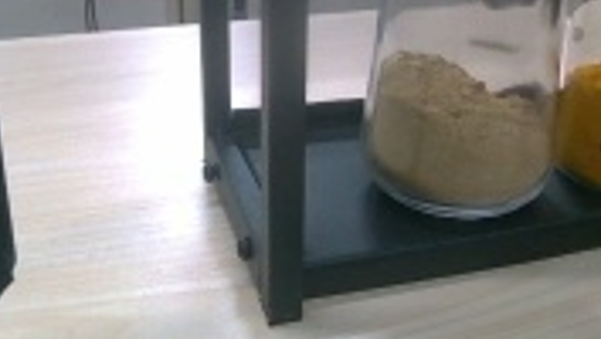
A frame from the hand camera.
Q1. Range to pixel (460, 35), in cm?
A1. 27.8 centimeters, roughly.

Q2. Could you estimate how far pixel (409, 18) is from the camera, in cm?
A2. About 28.6 centimeters.

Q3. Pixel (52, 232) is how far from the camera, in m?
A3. Somewhere near 0.325 meters.

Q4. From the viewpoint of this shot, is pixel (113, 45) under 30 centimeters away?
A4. No

